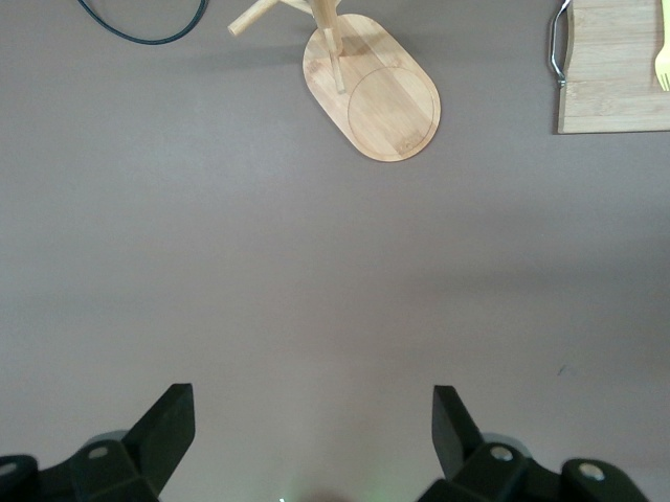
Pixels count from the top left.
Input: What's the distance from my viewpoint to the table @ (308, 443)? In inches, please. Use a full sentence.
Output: Measured from the camera, the table @ (308, 443) is 26.9 inches away.
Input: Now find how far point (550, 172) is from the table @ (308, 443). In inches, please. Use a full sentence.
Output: The distance separating the table @ (308, 443) and point (550, 172) is roughly 22.6 inches.
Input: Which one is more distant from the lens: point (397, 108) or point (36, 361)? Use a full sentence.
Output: In this photo, of point (397, 108) and point (36, 361), the more distant one is point (36, 361).
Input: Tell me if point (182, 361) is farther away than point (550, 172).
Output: yep
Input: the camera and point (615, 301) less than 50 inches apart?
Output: yep
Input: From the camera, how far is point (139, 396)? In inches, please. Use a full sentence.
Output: In this image, the depth of point (139, 396) is roughly 27.1 inches.
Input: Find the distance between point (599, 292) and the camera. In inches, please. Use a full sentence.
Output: The camera is separated from point (599, 292) by 23.8 inches.
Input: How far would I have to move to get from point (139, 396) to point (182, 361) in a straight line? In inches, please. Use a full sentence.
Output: In the real scene, point (139, 396) and point (182, 361) are separated by 4.2 inches, point to point.
